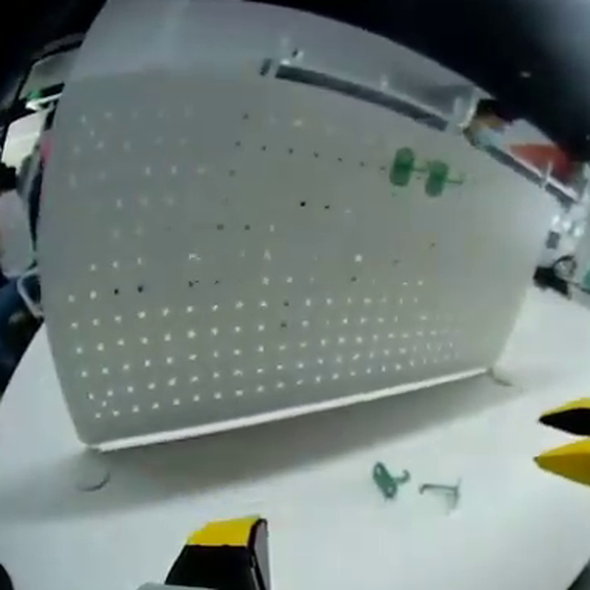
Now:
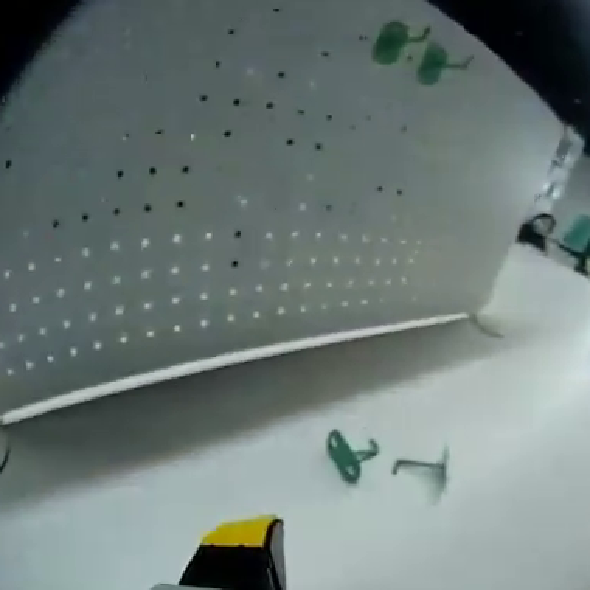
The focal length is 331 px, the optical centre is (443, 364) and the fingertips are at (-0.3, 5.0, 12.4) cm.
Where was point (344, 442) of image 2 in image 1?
[385, 471]
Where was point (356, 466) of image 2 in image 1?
[394, 488]
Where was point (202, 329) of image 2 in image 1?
[259, 381]
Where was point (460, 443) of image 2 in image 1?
[473, 471]
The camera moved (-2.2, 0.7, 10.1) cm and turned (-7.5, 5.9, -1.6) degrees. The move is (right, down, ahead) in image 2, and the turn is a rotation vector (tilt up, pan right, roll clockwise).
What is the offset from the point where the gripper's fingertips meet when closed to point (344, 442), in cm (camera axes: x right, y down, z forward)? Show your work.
Match in image 1: (385, 471)
Lens distortion: too large to triangulate
Depth by eye ≈ 23.0 cm
Right of the camera ≈ -7.3 cm
Down from the camera ≈ 5.7 cm
Offset = (right, down, depth) − fingertips = (-7.3, 5.7, 23.0) − (-0.3, 5.0, 12.4) = (-7.0, 0.7, 10.6) cm
Is that point where the fingertips would close? no
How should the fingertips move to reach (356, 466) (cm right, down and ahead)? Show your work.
Match in image 1: (394, 488)
Lens distortion: too large to triangulate
Depth by eye ≈ 22.4 cm
Right of the camera ≈ -6.3 cm
Down from the camera ≈ 7.4 cm
Offset = (right, down, depth) − fingertips = (-6.3, 7.4, 22.4) − (-0.3, 5.0, 12.4) = (-6.0, 2.4, 10.0) cm
Is that point where the fingertips would close? no
